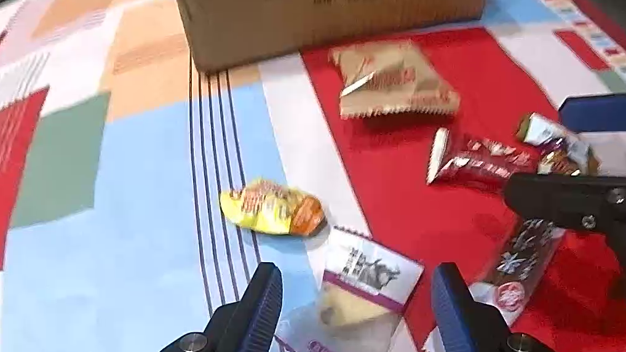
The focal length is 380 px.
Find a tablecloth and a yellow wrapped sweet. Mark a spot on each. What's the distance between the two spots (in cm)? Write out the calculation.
Tablecloth: at (72, 237), depth: about 16.2 cm
Yellow wrapped sweet: at (272, 205), depth: about 15.9 cm
Difference across the image: about 12.0 cm
Depth difference = 16.2 - 15.9 = 0.3 cm
Straight-line distance = sqrt(difference across the image^2 + depth difference^2) = sqrt(12.0^2 + 0.3^2) = 12.0 cm
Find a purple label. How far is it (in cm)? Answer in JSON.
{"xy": [354, 311], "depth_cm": 14.1}
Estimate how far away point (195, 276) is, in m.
0.157
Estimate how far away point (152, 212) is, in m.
0.175
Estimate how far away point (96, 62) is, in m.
0.255
